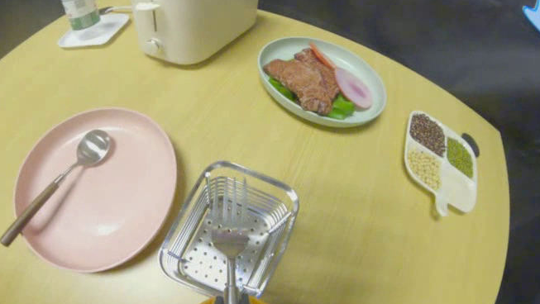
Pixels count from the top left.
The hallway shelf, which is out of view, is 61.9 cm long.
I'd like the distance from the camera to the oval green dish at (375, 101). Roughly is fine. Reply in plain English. Depth: 39 cm.
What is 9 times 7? Nine times seven is 63.
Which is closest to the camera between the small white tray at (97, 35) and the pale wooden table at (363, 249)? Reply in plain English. Looks like the pale wooden table.
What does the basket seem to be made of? It seems to be made of metal.
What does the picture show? A pale wooden table holds a pink plate with a spoon, a metal basket, a dish of meat, a divided dish of grains or beans and a white appliance, with a fork in the foreground.
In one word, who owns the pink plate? Unknown
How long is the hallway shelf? 61.9 cm
